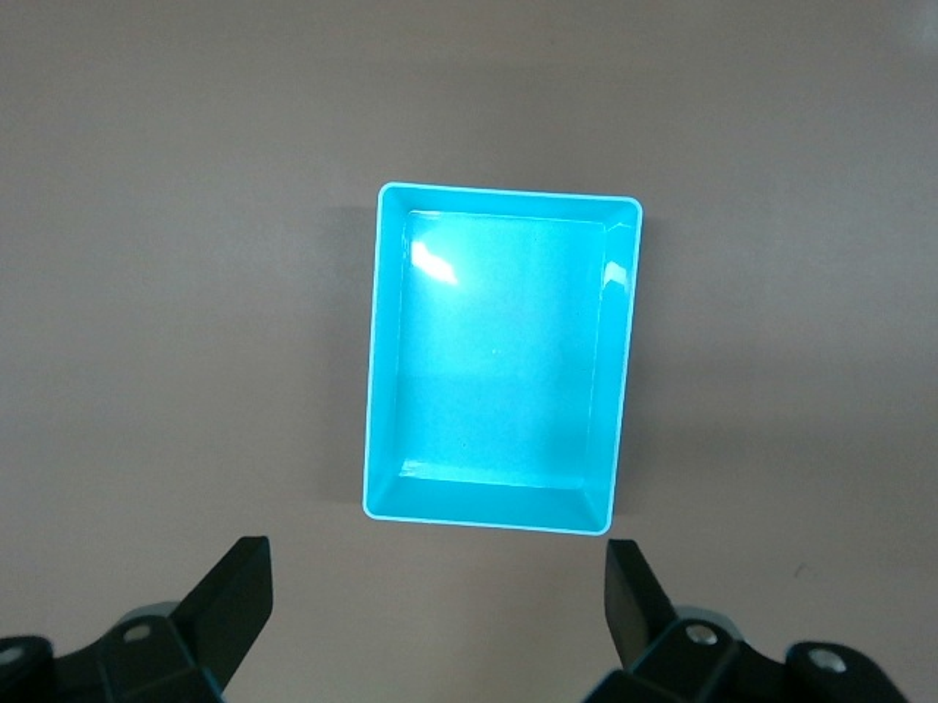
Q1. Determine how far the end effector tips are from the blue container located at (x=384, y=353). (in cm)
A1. 42.2 cm

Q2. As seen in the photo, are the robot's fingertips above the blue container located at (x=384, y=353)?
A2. no

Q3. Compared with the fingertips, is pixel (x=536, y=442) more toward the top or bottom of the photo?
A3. top

